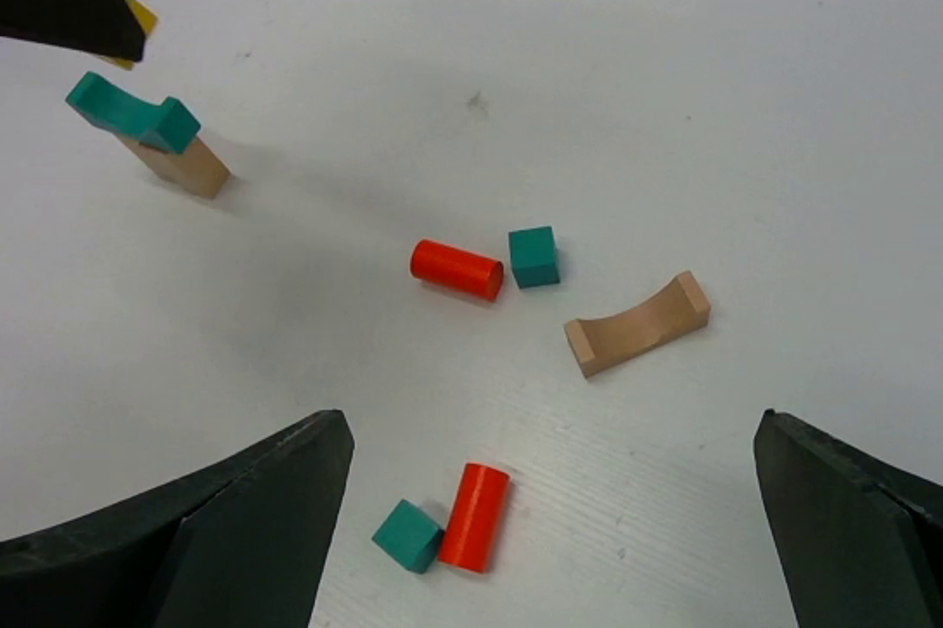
From the camera's view, which side of the gripper is the red cylinder at (447, 265) not on, right or left?

right

If pixel rows were numbered from the bottom of the photo upward, which of the red cylinder at (447, 265) or the teal cube at (409, 533) would sit on a lower-numbered row?

the teal cube

With a dark bar growing down from the image's top, would the red cylinder at (447, 265) stay uncovered longer than the teal cube at (409, 533)?

no

